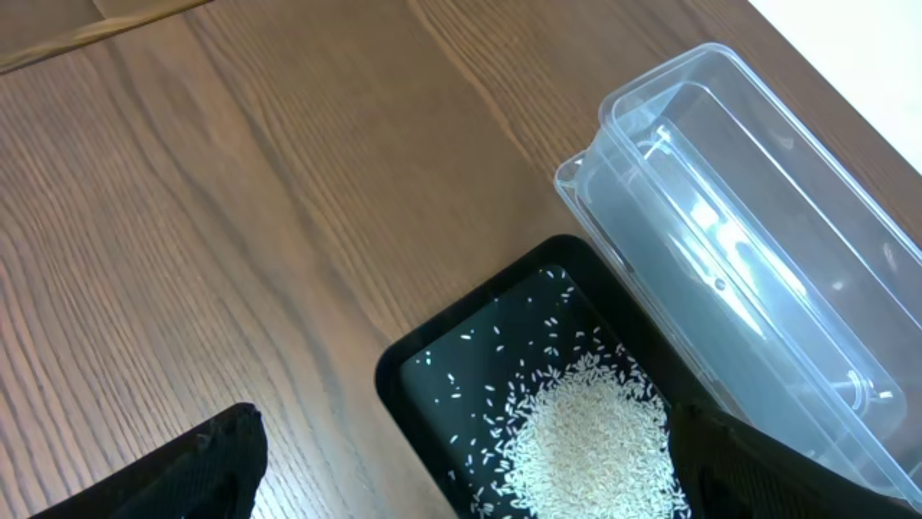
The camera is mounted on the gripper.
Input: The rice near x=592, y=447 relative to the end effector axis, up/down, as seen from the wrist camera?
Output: 19.9 cm down.
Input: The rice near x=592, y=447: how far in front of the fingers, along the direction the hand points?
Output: Around 17.4 cm.
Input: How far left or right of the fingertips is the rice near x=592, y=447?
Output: 9.3 cm right.
